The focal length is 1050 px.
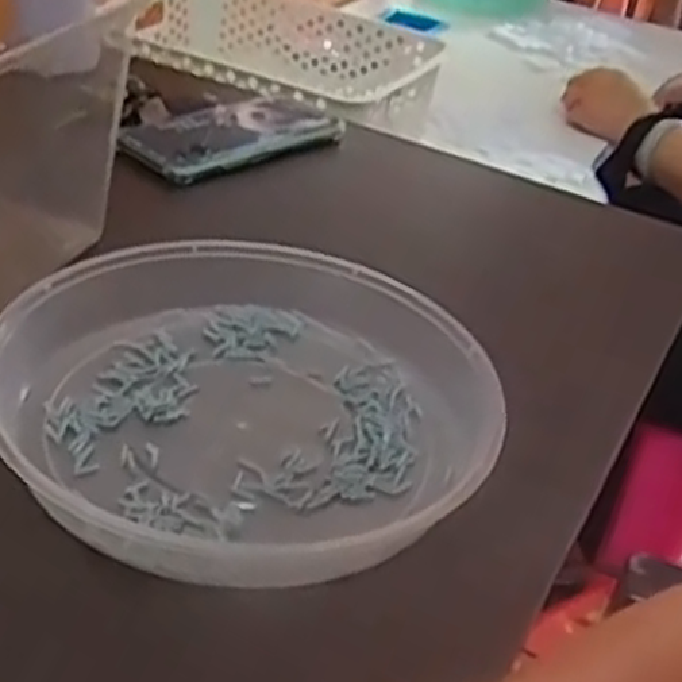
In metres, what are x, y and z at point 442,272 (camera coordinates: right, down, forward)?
(0.080, -0.054, 0.829)

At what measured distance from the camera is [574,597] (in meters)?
0.88

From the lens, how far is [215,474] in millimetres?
469

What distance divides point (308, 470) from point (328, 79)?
0.75m

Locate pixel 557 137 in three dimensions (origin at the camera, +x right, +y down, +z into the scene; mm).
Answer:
(238, -224, 1163)

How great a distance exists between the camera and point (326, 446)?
0.49 m

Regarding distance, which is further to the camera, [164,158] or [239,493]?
[164,158]

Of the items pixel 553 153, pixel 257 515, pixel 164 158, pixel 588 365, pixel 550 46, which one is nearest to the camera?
pixel 257 515

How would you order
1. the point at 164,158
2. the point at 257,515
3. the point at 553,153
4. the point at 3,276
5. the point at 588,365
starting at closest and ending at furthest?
the point at 257,515
the point at 3,276
the point at 164,158
the point at 588,365
the point at 553,153

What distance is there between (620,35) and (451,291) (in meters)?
0.79

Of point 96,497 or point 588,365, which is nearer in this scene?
point 96,497

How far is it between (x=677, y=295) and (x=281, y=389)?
370mm

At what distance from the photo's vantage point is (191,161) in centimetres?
72.7

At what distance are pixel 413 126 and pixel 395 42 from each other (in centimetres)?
8.9

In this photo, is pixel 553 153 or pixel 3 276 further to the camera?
pixel 553 153

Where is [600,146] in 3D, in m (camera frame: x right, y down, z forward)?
(0.289, -0.217, 1.181)

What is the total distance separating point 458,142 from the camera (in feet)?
3.70

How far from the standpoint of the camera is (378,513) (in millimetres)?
465

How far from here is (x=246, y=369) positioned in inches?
21.35

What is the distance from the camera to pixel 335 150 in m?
0.81

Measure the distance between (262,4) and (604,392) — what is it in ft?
1.85

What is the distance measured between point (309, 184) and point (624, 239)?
0.24 m

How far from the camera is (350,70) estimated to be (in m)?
1.12
